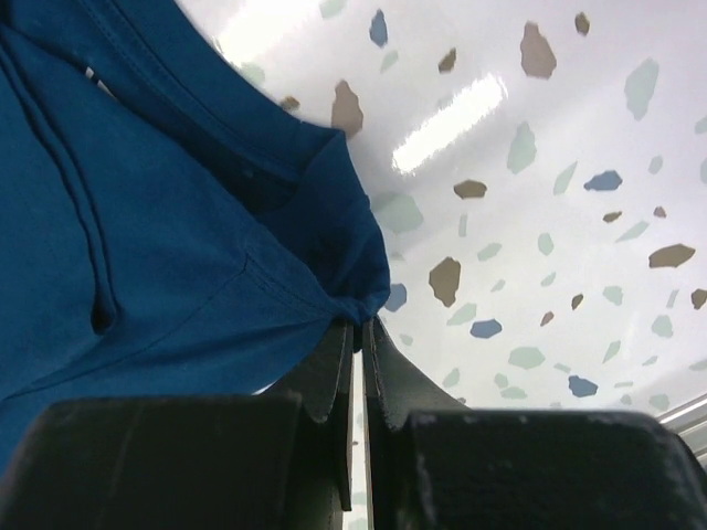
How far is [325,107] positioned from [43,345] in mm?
168

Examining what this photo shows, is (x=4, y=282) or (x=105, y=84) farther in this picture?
(x=4, y=282)

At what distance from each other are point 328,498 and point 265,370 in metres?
0.145

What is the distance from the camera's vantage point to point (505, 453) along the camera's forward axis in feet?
0.102

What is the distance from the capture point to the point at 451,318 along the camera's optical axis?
0.218 metres

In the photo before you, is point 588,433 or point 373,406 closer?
point 588,433

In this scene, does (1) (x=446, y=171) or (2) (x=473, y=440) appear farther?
(1) (x=446, y=171)

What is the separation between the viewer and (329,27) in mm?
155

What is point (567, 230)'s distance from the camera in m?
0.196

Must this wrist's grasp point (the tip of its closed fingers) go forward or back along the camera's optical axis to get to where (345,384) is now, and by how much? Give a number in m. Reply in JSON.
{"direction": "back", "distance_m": 0.062}

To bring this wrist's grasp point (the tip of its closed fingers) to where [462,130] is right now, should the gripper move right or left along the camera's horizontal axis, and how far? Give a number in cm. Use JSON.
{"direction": "right", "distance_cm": 4.1}

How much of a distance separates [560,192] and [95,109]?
0.192 meters

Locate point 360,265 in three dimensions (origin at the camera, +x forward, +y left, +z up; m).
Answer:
(0.189, 0.001, 0.003)

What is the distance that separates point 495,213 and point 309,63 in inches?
3.88

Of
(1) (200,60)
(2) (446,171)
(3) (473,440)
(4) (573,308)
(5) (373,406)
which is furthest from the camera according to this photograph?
(4) (573,308)

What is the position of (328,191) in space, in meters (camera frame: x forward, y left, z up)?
(0.179, 0.014, 0.033)

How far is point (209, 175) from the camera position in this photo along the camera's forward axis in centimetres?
17.7

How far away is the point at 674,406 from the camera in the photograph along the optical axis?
0.254 metres

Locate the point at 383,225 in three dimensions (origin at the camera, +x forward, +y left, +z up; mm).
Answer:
(192, -9, 20)

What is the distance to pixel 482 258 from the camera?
0.663 ft

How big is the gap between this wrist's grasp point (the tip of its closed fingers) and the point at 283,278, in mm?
50

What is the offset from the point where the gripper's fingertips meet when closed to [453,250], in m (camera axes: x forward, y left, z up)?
(0.050, -0.043, 0.028)

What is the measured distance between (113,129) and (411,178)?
120mm

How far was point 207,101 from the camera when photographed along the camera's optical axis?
0.165 metres

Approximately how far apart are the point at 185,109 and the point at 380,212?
8.7 centimetres

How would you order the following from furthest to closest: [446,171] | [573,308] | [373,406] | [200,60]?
[573,308], [446,171], [200,60], [373,406]

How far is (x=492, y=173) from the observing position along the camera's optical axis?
0.598 ft
